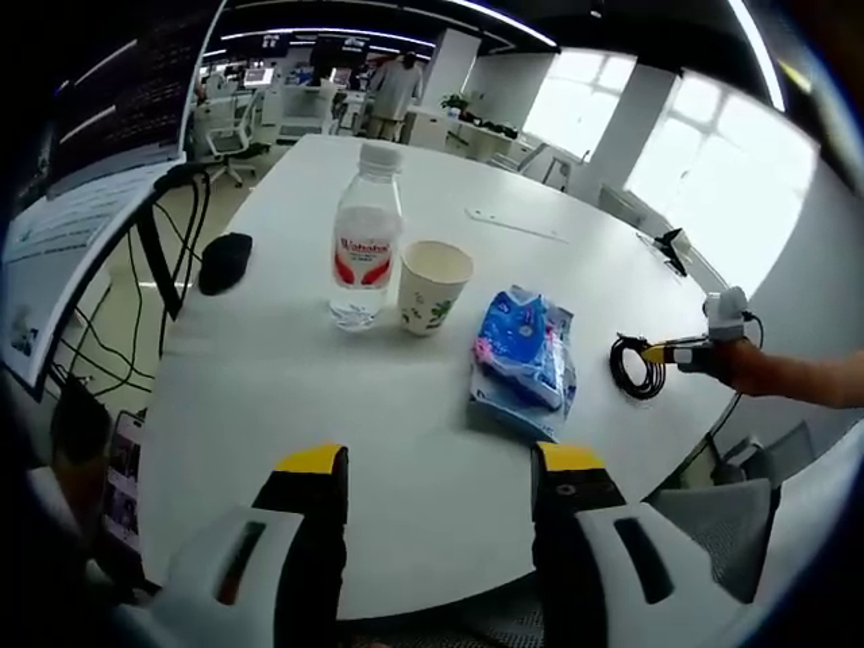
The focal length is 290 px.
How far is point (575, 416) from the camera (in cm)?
28.8
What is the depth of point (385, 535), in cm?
16.2
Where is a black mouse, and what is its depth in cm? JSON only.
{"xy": [226, 255], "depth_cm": 25.6}
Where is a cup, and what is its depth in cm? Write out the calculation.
Location: (436, 269)
Edge pixels: (429, 333), (439, 242)
Size in the image = √((439 − 429)² + (333 − 242)²) = 92 px
Physical size ≈ 9.5 cm
Depth = focal length × physical size ÷ size in the image = 290 × 9.5 ÷ 92 = 29.9 cm
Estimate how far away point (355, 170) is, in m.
0.59
